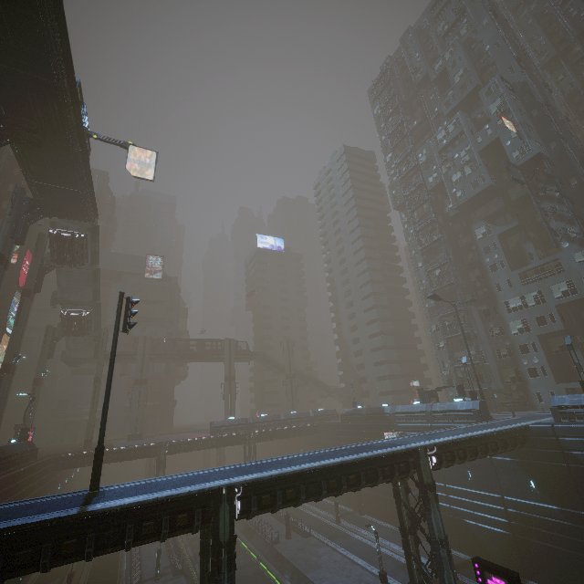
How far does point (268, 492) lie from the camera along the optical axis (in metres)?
15.2

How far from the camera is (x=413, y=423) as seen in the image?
36.2m

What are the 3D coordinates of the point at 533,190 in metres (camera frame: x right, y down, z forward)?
(31.72, -13.37, 38.38)

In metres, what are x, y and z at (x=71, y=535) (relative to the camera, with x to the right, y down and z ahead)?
(-8.70, 9.60, 11.53)

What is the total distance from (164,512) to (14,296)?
51.4 m

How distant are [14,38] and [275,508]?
32.0m

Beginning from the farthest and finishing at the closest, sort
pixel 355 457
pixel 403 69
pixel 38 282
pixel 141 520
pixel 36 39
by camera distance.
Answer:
pixel 403 69 > pixel 38 282 > pixel 36 39 > pixel 355 457 > pixel 141 520

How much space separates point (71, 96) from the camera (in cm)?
2277

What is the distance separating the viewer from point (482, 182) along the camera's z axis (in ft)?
140

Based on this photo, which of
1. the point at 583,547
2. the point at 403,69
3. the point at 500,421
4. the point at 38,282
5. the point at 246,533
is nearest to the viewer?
the point at 583,547

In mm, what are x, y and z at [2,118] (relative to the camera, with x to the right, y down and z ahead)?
(-22448, -13469, 22625)

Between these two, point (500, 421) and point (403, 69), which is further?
point (403, 69)

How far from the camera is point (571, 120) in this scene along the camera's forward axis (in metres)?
58.8

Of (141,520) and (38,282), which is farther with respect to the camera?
(38,282)

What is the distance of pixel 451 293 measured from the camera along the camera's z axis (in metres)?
47.3

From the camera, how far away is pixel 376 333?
63.7 meters

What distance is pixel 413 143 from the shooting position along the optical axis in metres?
56.1

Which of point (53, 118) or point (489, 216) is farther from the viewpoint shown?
point (489, 216)

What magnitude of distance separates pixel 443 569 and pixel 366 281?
5398 centimetres

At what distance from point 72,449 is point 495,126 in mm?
76673

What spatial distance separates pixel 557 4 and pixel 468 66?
34.2 metres

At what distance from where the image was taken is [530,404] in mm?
37312

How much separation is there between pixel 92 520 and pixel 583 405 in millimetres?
32678
